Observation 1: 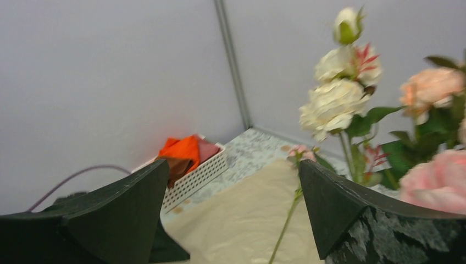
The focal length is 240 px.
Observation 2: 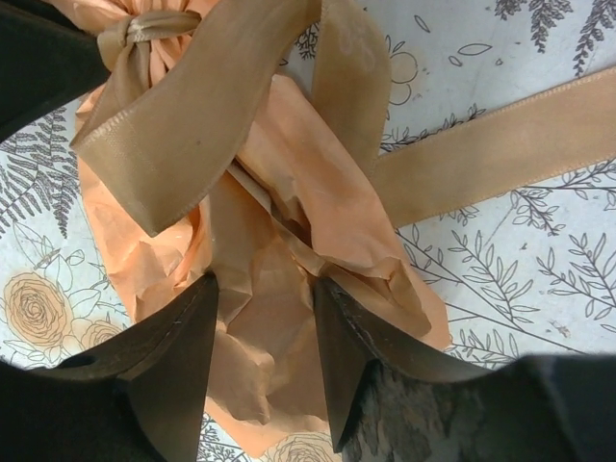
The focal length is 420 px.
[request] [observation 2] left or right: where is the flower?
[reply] left
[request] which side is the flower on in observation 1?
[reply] right
